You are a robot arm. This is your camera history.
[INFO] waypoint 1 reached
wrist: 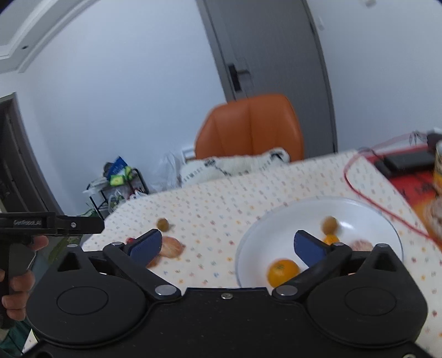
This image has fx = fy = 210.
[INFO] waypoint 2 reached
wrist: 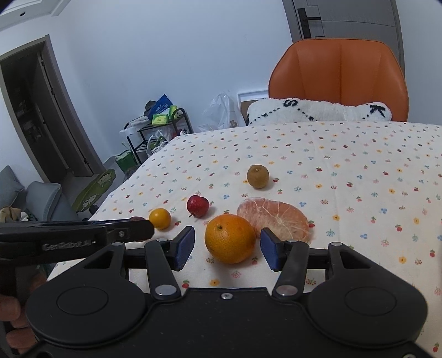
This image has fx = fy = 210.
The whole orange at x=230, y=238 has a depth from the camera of 0.15 m.
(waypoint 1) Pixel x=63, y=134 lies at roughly 1.74 m from the camera.
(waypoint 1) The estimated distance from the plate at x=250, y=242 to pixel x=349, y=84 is 1.37 m.
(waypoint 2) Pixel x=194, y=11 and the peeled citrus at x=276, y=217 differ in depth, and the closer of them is the peeled citrus at x=276, y=217.
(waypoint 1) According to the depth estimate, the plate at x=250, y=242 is 0.27 m from the camera.
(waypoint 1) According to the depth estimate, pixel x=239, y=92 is 1.53 m from the camera.
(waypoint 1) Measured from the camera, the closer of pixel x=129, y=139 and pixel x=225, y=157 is pixel x=225, y=157.
